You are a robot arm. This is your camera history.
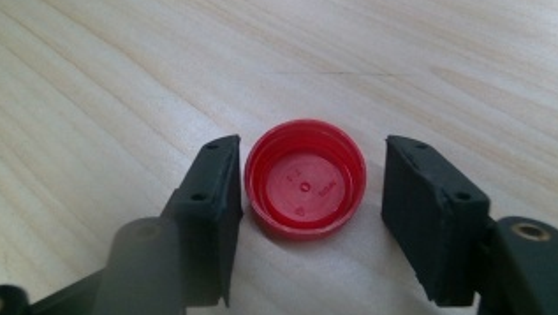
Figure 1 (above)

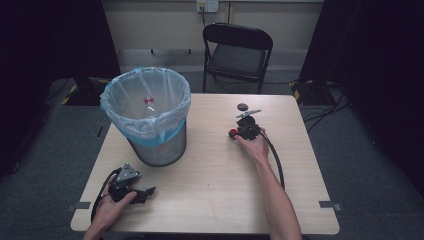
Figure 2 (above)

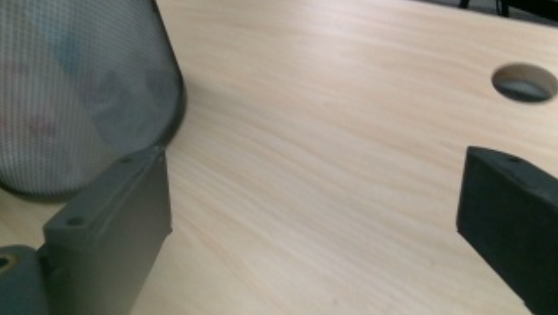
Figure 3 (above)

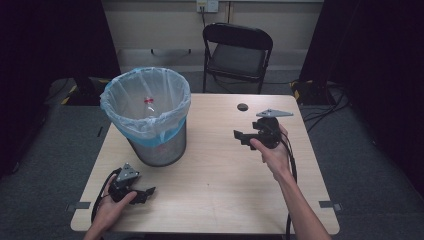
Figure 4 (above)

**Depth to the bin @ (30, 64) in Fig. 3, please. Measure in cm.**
22.1 centimetres

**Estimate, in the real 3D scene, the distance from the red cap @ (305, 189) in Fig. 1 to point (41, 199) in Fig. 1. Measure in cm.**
8.4 centimetres

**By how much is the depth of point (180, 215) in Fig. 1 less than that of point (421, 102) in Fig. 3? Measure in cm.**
24.9 centimetres

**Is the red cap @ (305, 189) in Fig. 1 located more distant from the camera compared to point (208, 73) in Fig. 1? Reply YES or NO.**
NO

